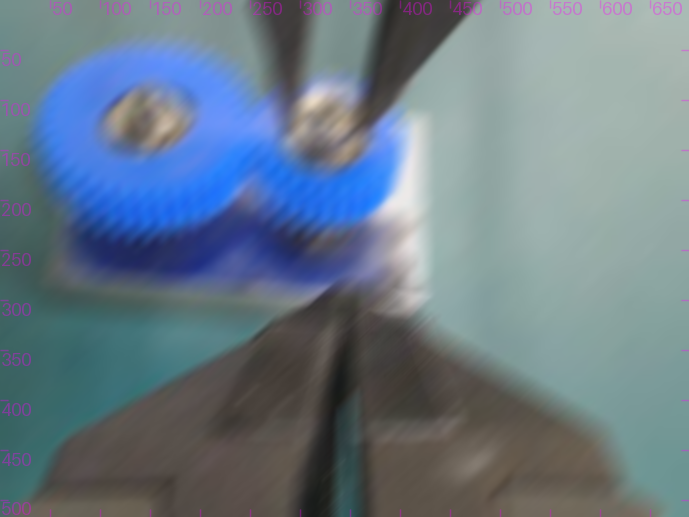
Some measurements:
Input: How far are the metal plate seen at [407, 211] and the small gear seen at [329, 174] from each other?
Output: Looks like 5.4 cm.
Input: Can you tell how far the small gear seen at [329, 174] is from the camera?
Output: Somewhere near 31.1 cm.
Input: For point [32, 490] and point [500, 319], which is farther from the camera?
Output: Point [500, 319], I'd say.
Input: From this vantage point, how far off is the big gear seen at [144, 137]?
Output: Looks like 31.0 cm.
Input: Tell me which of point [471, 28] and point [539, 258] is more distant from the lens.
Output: Point [471, 28].
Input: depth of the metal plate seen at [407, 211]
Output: It's about 35.6 cm away.
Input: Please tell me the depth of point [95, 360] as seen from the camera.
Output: Point [95, 360] sits about 32.8 cm away.
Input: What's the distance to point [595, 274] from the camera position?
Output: Somewhere near 36.6 cm.
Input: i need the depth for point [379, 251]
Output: Roughly 34.6 cm.
